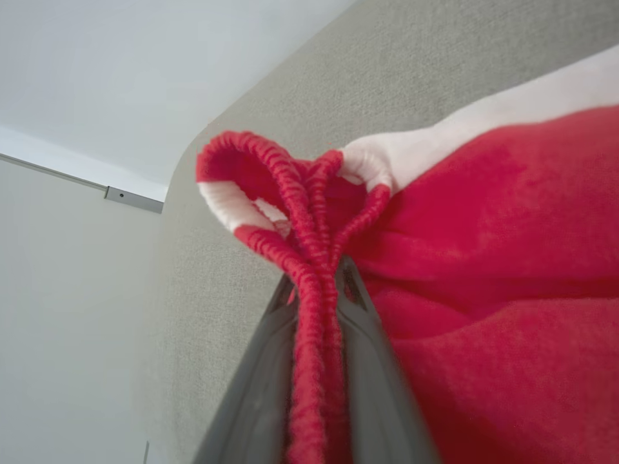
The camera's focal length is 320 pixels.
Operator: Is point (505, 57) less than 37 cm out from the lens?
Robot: yes
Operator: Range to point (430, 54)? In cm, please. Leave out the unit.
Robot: 20.5
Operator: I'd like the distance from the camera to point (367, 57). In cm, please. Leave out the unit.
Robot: 26.0
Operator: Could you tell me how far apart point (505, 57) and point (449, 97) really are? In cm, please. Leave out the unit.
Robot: 3.1
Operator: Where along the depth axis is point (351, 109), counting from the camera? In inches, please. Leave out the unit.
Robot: 9.8
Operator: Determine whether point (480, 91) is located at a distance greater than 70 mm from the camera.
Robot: yes
